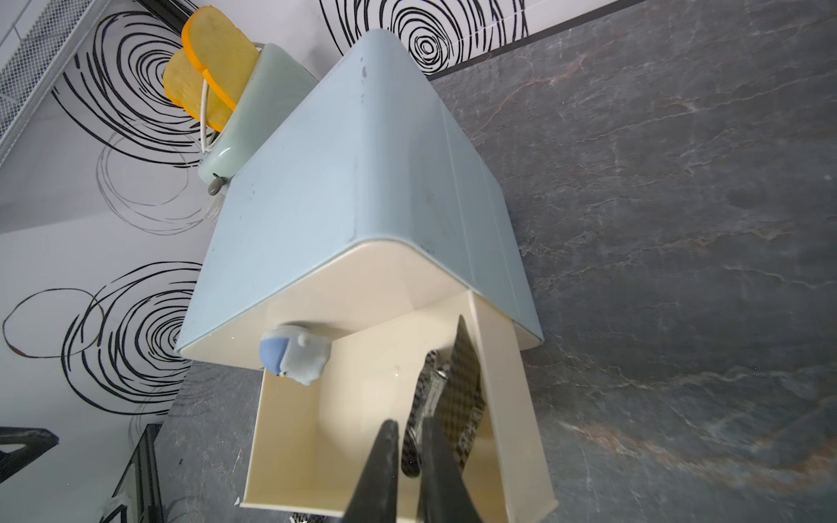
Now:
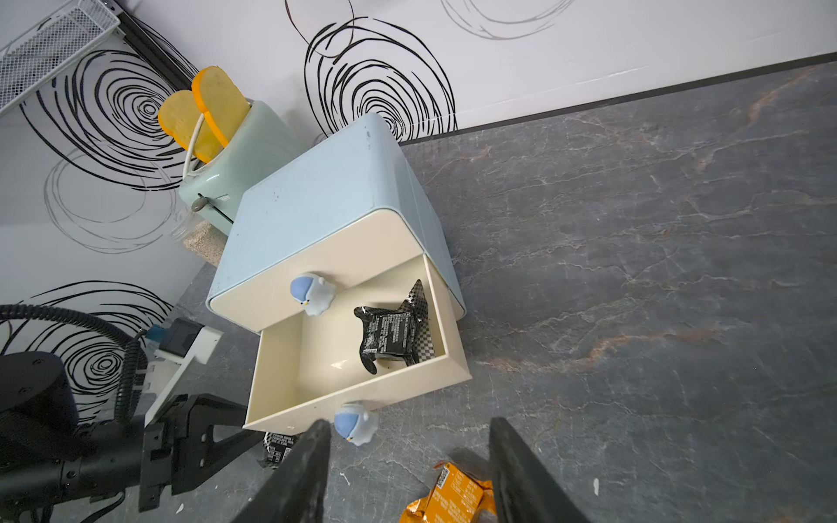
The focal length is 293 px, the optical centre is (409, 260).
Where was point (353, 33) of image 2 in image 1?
out of view
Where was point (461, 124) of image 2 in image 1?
[533, 26]
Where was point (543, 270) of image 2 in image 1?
[690, 278]
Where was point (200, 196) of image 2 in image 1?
[216, 177]
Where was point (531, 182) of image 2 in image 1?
[663, 111]
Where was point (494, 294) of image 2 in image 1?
[591, 313]
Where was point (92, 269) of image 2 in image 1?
[155, 252]
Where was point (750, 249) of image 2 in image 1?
out of view
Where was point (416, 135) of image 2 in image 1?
[467, 55]
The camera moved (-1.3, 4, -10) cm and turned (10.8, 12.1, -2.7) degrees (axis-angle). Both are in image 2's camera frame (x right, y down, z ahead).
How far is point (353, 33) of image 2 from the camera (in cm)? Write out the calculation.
In image 1: out of view, so can't triangulate
Depth by eye ≈ 47.1 cm
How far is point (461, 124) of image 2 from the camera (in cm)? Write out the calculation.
In image 1: (533, 26)
Lens distortion: small, but non-square pixels can throw off triangulation
Depth by eye ≈ 51.2 cm
